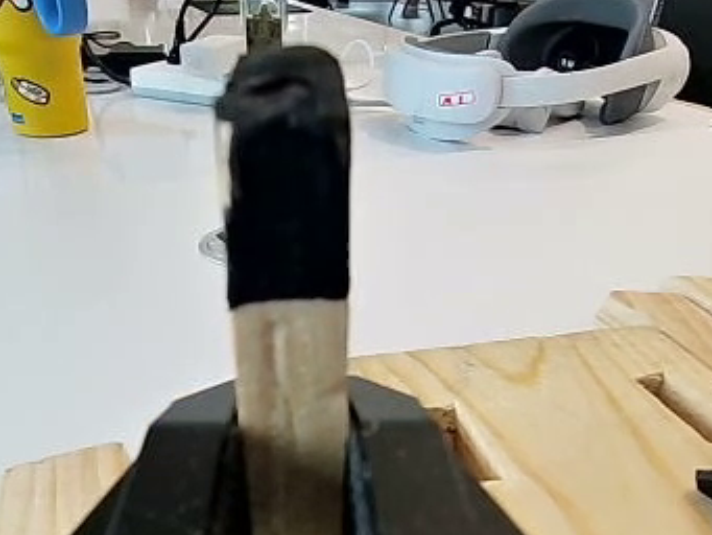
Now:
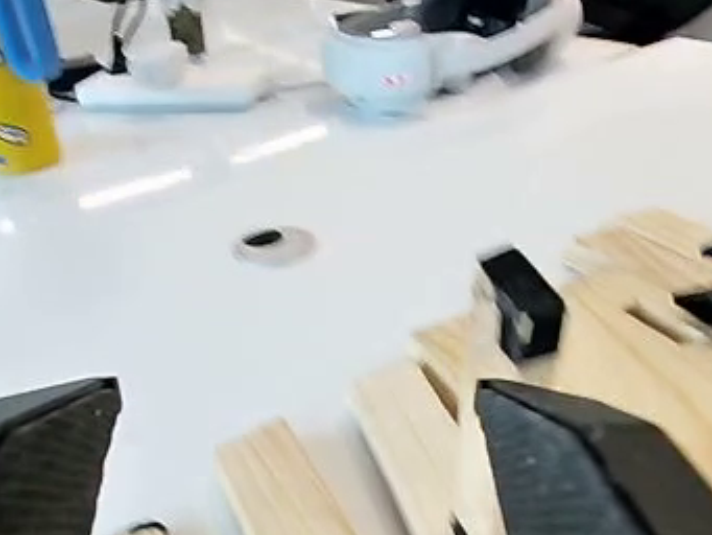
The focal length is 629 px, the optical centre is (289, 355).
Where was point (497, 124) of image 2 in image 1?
[564, 167]
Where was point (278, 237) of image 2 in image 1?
hidden
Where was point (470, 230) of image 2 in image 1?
[490, 268]
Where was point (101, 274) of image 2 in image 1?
[51, 240]
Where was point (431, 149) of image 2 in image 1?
[477, 180]
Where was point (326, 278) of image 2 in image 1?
hidden
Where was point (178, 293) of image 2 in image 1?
[122, 274]
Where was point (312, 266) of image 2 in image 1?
hidden
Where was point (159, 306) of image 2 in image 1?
[92, 283]
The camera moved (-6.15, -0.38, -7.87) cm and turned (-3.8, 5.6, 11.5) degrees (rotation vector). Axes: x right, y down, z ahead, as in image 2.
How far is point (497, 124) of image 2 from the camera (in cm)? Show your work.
Match in image 1: (564, 167)
Lens distortion: small
Without the rotation = (564, 167) rotated by (3.8, -5.6, -11.5) degrees = (454, 83)
Shift in x = 454 - 497 = -43 px
Pixels from centre = 454 - 289 = 165 px
Depth = (focal length * move right - pixels from centre * move ahead) / shift = (629 * (-6.15) - 165 * (-7.87)) / (-43) = (-3868.35 - (-1298.55)) / (-43) = -2569.8 / (-43) = 59.8 cm
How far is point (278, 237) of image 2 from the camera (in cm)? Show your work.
Match in image 1: hidden, so can't triangulate
Depth: about 44.7 cm
